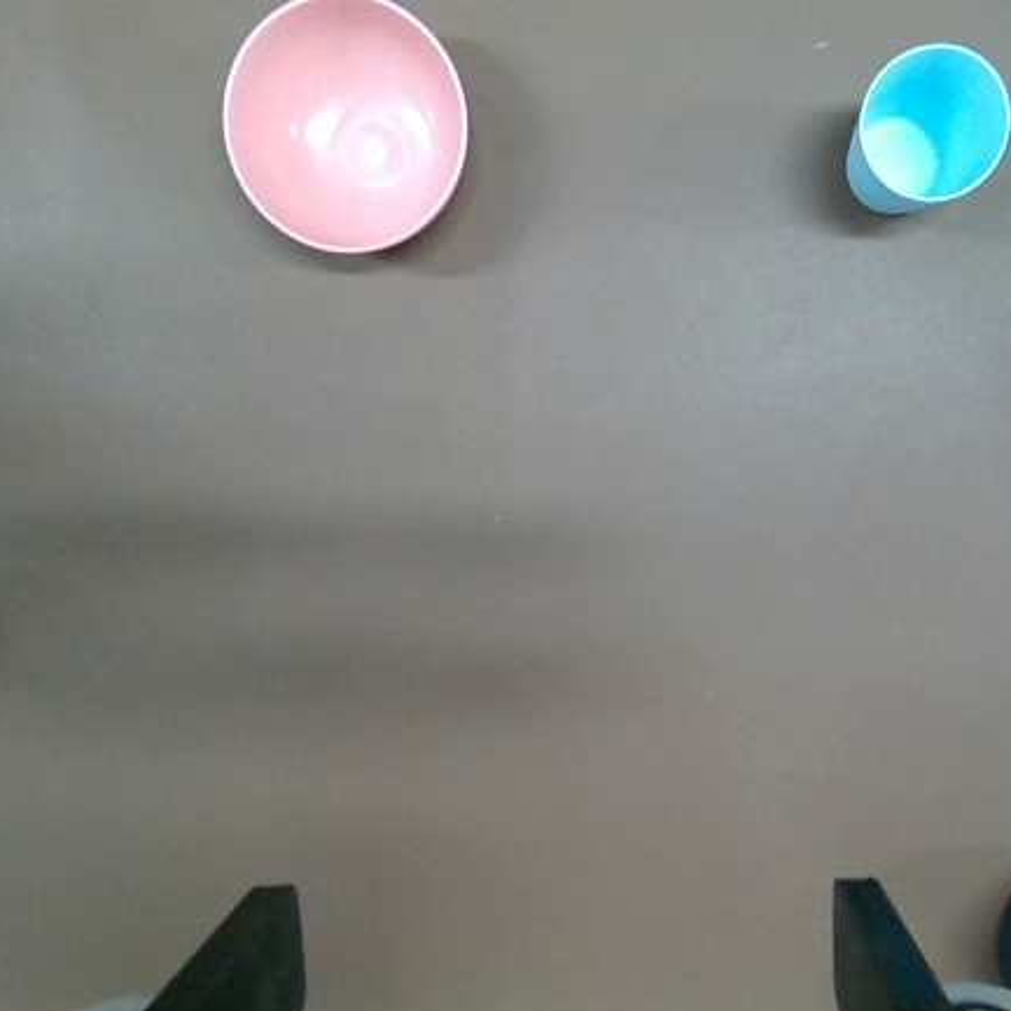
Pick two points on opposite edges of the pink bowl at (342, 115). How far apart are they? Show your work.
Physical size ~ 13.4 cm
Edges: (225, 126), (468, 126)
Size in the image = 468 - 225 = 243 px
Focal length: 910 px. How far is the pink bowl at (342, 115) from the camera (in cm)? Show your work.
Distance = focal length * physical size / size in the image = 910 * 13.4 / 243 = 50.2 cm
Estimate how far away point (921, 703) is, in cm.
59.1
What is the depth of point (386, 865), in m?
0.621
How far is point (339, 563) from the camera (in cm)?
58.6
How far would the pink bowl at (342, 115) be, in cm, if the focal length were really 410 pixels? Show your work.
Distance = focal length * physical size / size in the image = 410 * 13.4 / 243 = 22.6 cm
